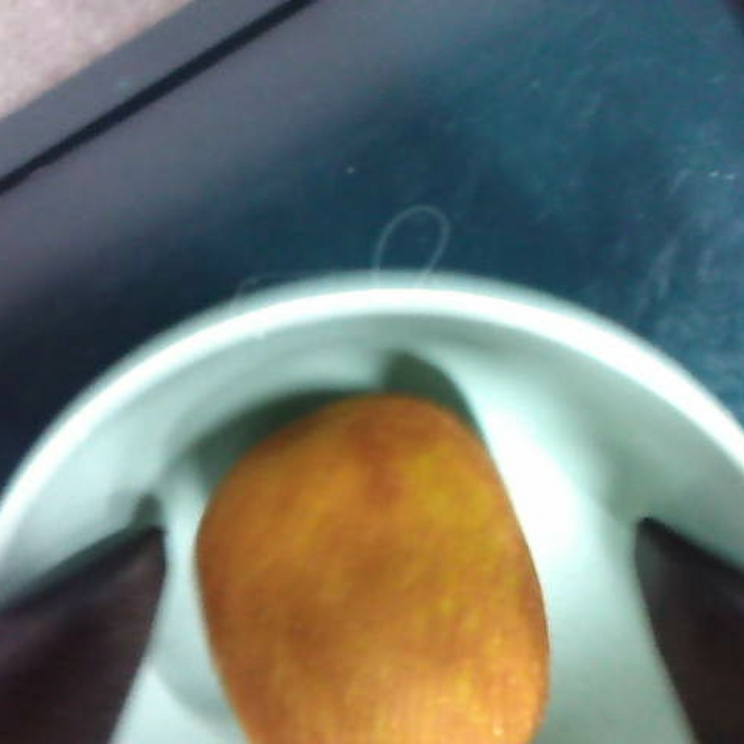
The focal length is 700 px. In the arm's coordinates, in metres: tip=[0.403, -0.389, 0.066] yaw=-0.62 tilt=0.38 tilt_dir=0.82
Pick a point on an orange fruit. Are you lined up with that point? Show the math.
Orange fruit: at (369, 575)
Where the gripper would land: (409, 542)
Error right in the image ≈ -0.007 m
Error up in the image ≈ -0.001 m
Image right, in the arm's axes = (cos(yaw), sin(yaw)) = (cos(-0.62), sin(-0.62)) = (0.814, -0.581)
Image up, in the arm's axes = (-sin(yaw), cos(yaw)) = (0.581, 0.814)
Move = error right * image right + error up * image up = -0.007 * (0.814, -0.581) + (-0.001) * (0.581, 0.814) = (-0.006, 0.003) m
Target = tip + move = (0.403, -0.389) + (-0.006, 0.003) = (0.397, -0.386) m
Length of the move = sqrt((-0.006)^2 + 0.003^2) = 0.007 m
Lined up (within 0.02 m)? 0.007 < 0.02, so yes
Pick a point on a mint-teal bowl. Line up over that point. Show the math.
Mint-teal bowl: at (408, 303)
Where the gripper would land: (409, 542)
Error right in the image ≈ 0.001 m
Error up in the image ≈ 0.042 m
Image right, in the arm's axes = (cos(yaw), sin(yaw)) = (cos(-0.62), sin(-0.62)) = (0.814, -0.581)
Image up, in the arm's axes = (-sin(yaw), cos(yaw)) = (0.581, 0.814)
Move = error right * image right + error up * image up = 0.001 * (0.814, -0.581) + 0.042 * (0.581, 0.814) = (0.025, 0.034) m
Target = tip + move = (0.403, -0.389) + (0.025, 0.034) = (0.428, -0.355) m
Length of the move = sqrt(0.025^2 + 0.034^2) = 0.042 m
Lined up before moving (within 0.02 m)? 0.042 >= 0.02, so no
